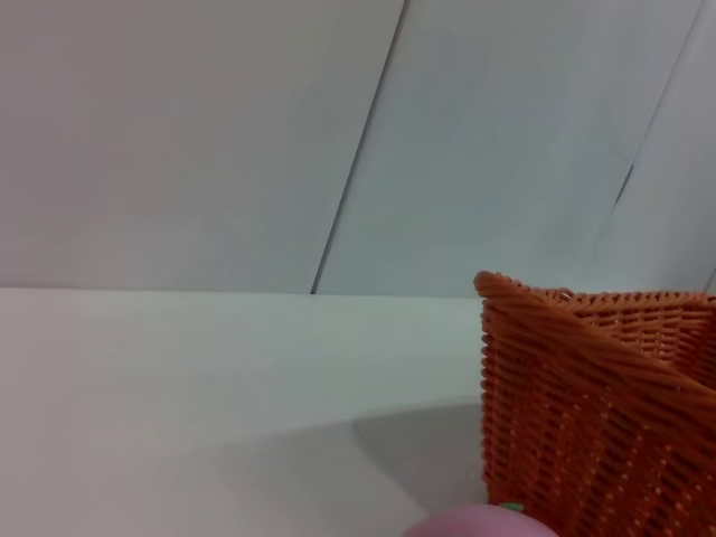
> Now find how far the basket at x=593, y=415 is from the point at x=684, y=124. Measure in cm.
58.2 cm
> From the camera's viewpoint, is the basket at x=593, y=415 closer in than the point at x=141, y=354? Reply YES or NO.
YES
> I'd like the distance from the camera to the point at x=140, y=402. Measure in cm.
39.1 cm
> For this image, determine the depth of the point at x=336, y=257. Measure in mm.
604 mm
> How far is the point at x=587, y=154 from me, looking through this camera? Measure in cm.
71.6 cm
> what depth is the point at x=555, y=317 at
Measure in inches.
13.0 in
